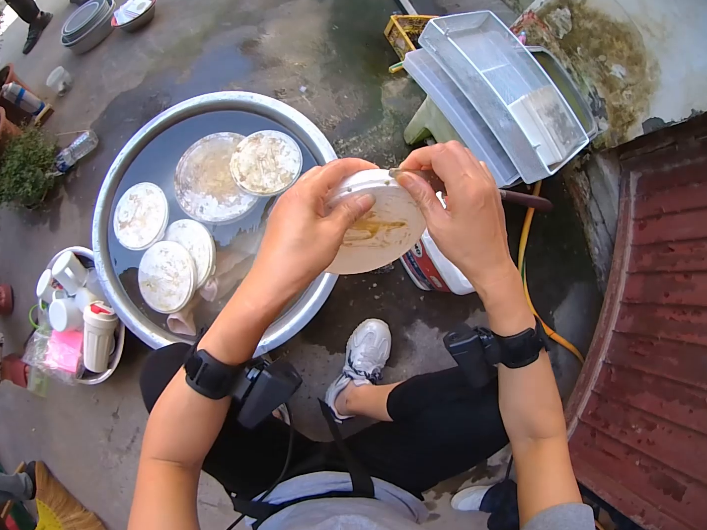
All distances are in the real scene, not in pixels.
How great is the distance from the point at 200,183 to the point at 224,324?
0.457 m

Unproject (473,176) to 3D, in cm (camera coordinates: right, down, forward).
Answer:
(10.1, -7.5, 23.5)

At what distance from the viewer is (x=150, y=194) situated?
0.531 metres

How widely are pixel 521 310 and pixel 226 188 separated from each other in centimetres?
55.8

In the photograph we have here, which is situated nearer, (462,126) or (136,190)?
(462,126)

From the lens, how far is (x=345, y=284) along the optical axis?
2.321 ft

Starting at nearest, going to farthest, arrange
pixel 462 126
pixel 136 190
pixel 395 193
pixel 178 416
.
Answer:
pixel 178 416
pixel 395 193
pixel 462 126
pixel 136 190

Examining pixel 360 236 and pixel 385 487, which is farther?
pixel 385 487

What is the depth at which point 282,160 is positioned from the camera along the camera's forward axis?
586 mm

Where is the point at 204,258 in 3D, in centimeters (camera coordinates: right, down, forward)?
(-29.0, -1.4, 54.8)

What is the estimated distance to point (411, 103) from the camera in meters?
0.743

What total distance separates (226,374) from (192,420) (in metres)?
0.056

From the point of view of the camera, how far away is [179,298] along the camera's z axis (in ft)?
1.768

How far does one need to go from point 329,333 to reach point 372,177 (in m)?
0.503

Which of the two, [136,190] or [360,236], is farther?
[136,190]

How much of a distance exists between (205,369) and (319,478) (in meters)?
0.294

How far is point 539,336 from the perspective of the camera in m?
0.239

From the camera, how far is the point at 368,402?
1.662 feet

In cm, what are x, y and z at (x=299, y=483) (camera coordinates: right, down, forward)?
(-7.8, 32.1, 36.2)

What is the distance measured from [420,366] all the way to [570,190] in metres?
0.751

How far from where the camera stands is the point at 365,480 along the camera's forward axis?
37.3 cm

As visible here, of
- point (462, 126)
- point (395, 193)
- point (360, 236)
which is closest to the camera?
point (395, 193)

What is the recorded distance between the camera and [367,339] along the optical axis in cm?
65.9
